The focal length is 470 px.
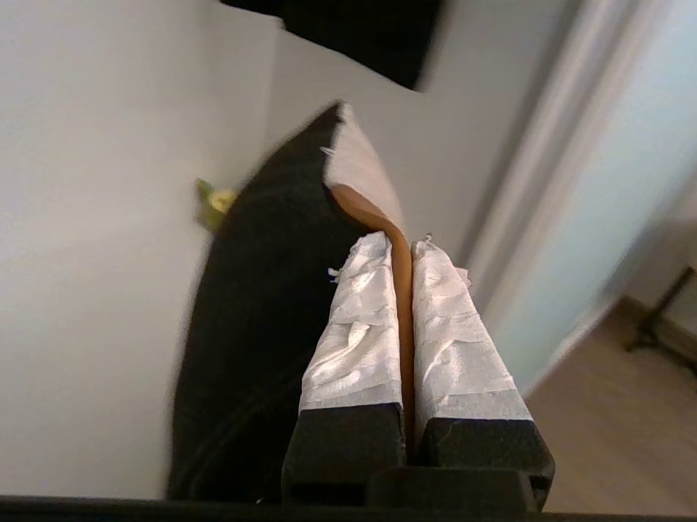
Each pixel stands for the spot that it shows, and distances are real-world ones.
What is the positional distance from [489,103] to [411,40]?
7.29 inches

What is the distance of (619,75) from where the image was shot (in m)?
0.49

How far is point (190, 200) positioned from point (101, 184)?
0.16 m

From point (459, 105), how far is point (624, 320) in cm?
183.1

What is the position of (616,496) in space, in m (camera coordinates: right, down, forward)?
(0.764, 0.672, 1.321)

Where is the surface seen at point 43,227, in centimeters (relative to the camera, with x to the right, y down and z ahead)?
(-45.7, -5.1, 70.1)

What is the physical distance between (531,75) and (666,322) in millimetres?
1973

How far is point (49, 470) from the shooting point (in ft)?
1.71

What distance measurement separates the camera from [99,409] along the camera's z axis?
1.978 feet

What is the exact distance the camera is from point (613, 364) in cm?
178.7

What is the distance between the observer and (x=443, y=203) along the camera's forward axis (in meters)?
0.71

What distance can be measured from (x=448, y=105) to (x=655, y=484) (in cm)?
136.0

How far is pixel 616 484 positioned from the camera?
1.35 metres

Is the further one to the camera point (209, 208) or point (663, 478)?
point (663, 478)

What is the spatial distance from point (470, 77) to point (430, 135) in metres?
0.10

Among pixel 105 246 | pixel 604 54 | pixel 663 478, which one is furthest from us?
pixel 663 478

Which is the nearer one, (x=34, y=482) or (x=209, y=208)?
(x=34, y=482)

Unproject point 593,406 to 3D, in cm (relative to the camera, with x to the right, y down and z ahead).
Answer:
(83.0, 49.4, 158.1)

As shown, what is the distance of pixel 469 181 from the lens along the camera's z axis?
661 millimetres

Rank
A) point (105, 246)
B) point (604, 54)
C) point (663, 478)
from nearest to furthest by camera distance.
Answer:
point (604, 54), point (105, 246), point (663, 478)

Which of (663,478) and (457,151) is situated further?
(663,478)

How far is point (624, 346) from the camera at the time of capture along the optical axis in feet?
6.18

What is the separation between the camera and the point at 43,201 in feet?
2.24
